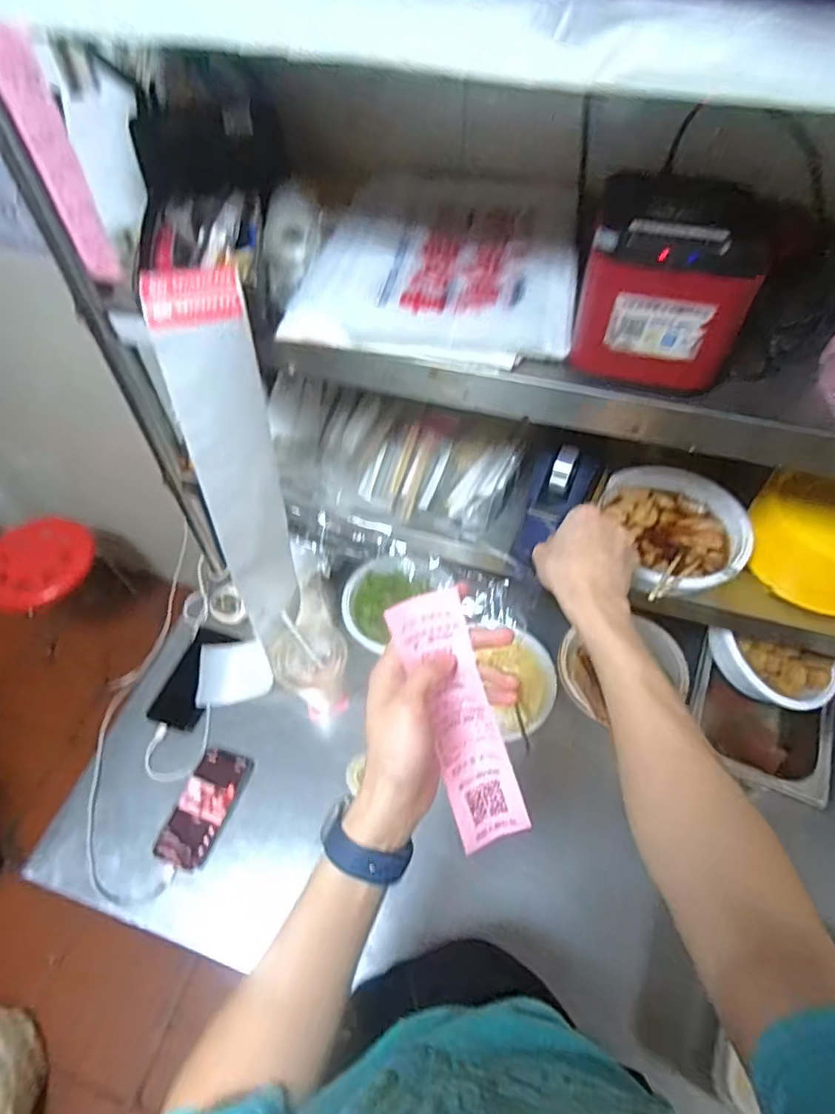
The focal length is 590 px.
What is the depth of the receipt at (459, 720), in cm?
42.8
